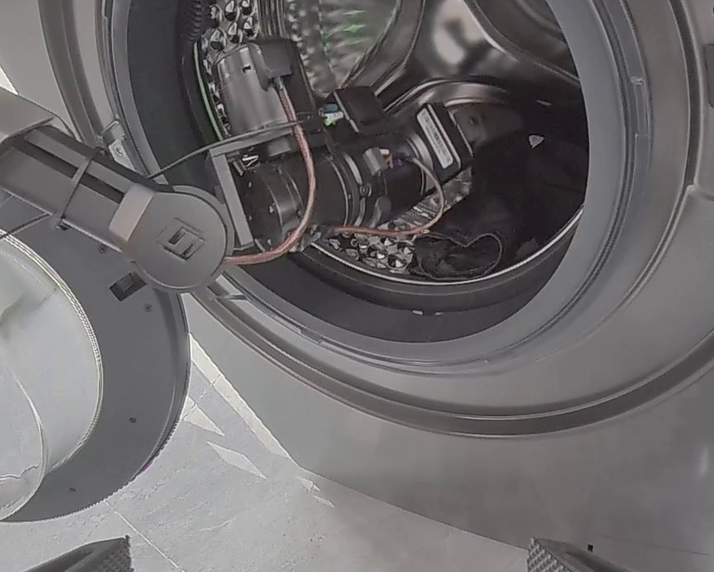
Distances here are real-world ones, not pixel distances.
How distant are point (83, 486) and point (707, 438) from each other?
542 mm

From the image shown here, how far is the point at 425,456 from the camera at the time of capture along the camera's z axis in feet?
1.226

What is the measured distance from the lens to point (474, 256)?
0.321 meters

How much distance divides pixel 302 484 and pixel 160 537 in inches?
9.81

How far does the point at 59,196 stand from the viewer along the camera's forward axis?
192mm

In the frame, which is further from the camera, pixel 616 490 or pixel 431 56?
pixel 431 56

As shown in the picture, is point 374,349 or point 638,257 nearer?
point 638,257

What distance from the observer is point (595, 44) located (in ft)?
0.413

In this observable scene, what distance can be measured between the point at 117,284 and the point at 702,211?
1.276 ft

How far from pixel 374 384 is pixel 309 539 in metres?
0.286

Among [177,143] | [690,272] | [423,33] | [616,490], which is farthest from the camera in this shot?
[423,33]

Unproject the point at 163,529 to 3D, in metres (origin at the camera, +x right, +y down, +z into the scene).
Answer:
(-0.300, 0.380, 0.565)

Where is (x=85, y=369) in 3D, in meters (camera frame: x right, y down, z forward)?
(-0.249, 0.074, 0.343)

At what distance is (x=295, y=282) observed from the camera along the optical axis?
358 mm

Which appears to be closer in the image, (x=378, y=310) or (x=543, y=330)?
(x=543, y=330)

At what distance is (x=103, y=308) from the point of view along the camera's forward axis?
33.7cm

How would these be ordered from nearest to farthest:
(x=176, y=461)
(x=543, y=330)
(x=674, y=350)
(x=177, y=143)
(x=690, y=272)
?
(x=690, y=272) → (x=674, y=350) → (x=543, y=330) → (x=177, y=143) → (x=176, y=461)

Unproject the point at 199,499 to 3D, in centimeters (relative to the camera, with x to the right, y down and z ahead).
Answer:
(-24.7, 33.8, 60.0)

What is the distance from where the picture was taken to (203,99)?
1.074 ft

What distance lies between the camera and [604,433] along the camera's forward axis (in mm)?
235

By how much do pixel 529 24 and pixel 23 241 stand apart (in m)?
0.481

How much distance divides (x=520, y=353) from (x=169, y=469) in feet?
2.227

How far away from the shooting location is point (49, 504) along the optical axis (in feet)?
1.184
